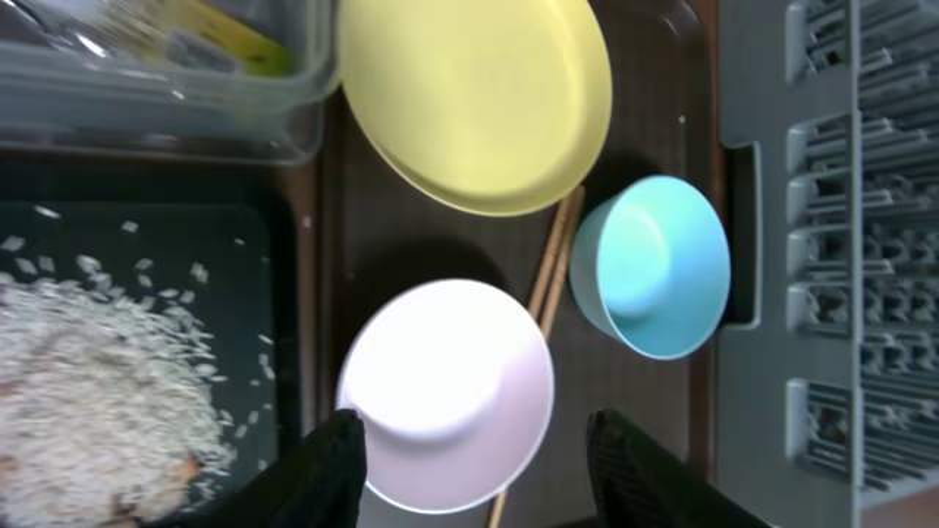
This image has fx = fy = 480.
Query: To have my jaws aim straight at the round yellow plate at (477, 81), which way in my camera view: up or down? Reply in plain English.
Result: Go up to aim at the round yellow plate at (477, 81).
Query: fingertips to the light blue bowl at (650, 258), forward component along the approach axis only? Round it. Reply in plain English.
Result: About 26 centimeters.
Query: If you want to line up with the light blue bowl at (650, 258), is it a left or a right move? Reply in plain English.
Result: Should be right.
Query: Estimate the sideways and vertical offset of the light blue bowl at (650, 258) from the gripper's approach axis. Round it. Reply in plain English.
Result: To center the light blue bowl at (650, 258) on the tool axis, the gripper moves 14 centimeters right and 8 centimeters down.
